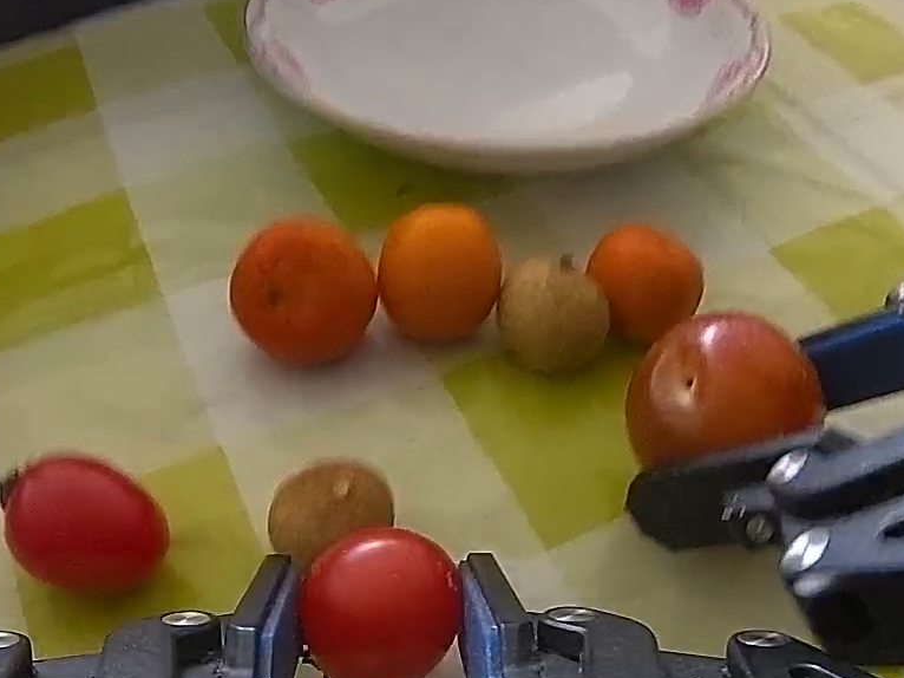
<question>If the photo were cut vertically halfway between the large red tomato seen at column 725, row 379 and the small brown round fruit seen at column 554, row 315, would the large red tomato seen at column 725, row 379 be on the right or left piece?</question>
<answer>right</answer>
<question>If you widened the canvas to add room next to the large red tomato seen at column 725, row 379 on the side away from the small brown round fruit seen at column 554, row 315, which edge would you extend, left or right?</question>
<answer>right</answer>
